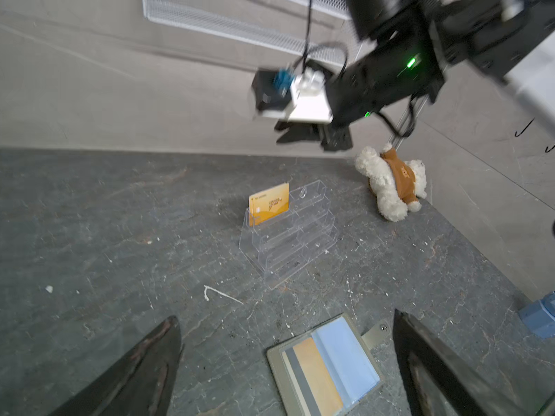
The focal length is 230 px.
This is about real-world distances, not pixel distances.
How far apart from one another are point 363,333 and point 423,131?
29.94 inches

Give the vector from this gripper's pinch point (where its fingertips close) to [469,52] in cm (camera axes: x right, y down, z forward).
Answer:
(15.5, -16.8, 8.3)

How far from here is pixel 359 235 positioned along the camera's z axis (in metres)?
0.562

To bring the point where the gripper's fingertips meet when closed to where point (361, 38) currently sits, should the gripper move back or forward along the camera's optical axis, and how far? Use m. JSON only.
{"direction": "forward", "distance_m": 0.124}

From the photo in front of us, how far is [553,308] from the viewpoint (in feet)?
1.497

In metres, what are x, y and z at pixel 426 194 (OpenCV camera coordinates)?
(0.553, -0.048, 0.828)

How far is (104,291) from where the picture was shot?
355 millimetres

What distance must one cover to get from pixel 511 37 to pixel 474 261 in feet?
1.986

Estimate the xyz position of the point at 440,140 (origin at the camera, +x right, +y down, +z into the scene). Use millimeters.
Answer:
(580, -223, 785)

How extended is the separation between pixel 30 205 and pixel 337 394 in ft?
1.863

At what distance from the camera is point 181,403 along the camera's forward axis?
0.289 m

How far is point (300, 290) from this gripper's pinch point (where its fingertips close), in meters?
0.342

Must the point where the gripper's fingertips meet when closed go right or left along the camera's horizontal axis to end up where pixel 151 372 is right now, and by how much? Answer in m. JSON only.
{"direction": "left", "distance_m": 0.045}

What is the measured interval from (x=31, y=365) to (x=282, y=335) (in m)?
0.298

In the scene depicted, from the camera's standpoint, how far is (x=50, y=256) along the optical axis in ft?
1.222

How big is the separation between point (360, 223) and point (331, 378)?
13.85 inches

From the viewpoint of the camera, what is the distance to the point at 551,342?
47.2 centimetres

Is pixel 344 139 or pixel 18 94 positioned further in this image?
pixel 18 94

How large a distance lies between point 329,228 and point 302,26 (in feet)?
1.511

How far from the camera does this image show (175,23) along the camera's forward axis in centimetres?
39.4

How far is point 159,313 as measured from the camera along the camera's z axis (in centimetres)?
35.0

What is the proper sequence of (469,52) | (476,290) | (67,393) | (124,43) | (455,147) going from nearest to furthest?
(469,52)
(67,393)
(124,43)
(476,290)
(455,147)

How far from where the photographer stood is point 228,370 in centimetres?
32.0

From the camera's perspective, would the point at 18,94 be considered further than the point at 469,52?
Yes

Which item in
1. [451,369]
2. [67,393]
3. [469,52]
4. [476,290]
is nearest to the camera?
[451,369]

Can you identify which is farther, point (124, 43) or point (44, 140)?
point (44, 140)

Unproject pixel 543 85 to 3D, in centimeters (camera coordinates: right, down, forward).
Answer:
(21.6, -9.3, 17.3)
